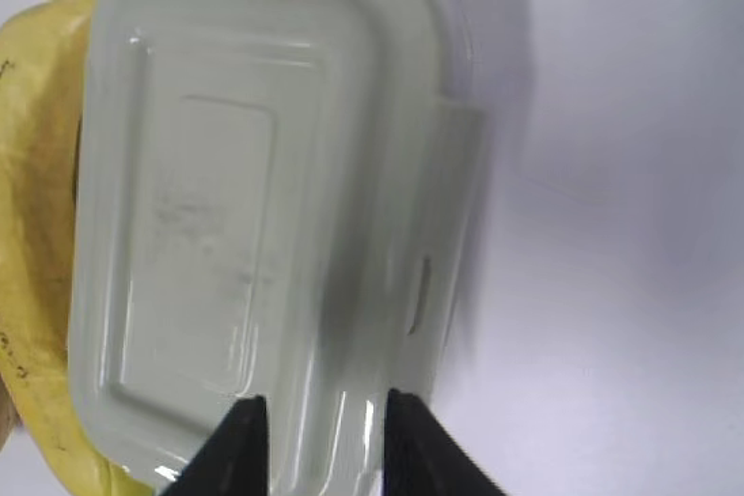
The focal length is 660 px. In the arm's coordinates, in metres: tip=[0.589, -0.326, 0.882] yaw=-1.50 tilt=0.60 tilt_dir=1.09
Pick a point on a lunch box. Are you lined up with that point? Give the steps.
Lunch box: pixel (258, 245)
Going straight down, the gripper lands at: (421, 381)
Offset right in the image ≈ -0.033 m
Offset up in the image ≈ 0.034 m
Image right, in the arm's axes = (cos(yaw), sin(yaw)) = (cos(-1.50), sin(-1.50)) = (0.071, -0.997)
Image up, in the arm's axes = (-sin(yaw), cos(yaw)) = (0.997, 0.071)
Move = offset right * image right + offset up * image up = -0.033 * (0.071, -0.997) + 0.034 * (0.997, 0.071) = (0.032, 0.035) m
New position = tip + move = (0.589, -0.326) + (0.032, 0.035) = (0.621, -0.291) m
Distance to move = sqrt(0.032^2 + 0.035^2) = 0.047 m
Lined up (within 0.02 m)? 0.047 >= 0.02, so no
